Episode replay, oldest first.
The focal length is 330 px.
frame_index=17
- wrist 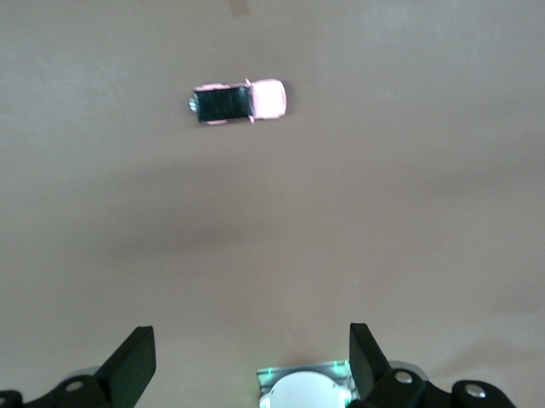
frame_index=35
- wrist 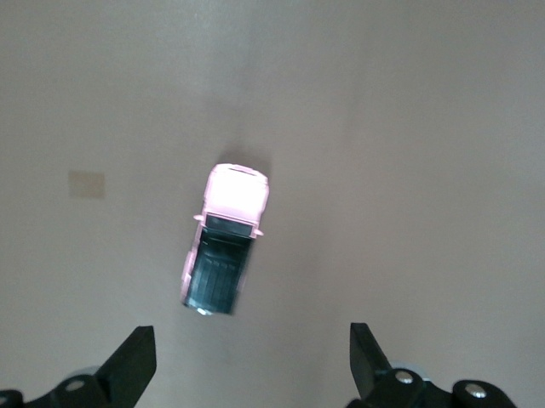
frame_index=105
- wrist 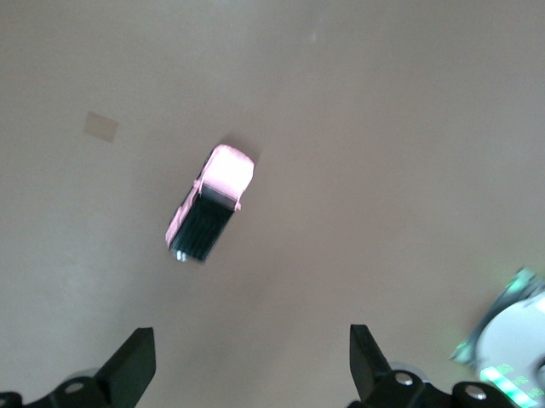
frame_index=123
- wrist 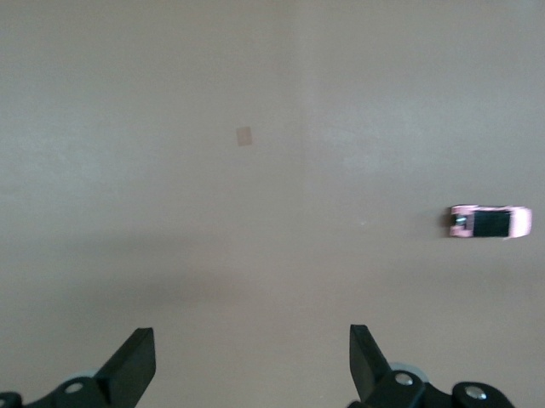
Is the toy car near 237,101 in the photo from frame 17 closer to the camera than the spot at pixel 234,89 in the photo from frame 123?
yes
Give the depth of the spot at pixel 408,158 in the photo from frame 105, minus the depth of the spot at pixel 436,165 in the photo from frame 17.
-0.085 m
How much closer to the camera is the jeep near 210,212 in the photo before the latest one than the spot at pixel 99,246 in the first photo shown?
0.227 m
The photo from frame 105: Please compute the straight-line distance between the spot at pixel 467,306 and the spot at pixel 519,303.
approximately 0.104 m
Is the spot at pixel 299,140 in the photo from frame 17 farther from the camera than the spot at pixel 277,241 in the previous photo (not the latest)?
yes
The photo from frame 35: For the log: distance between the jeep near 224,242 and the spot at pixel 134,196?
approximately 0.096 m
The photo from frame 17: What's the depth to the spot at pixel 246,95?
approximately 0.454 m
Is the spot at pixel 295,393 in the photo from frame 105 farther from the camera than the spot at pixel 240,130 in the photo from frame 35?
yes
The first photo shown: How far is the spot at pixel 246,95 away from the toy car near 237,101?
approximately 0.015 m
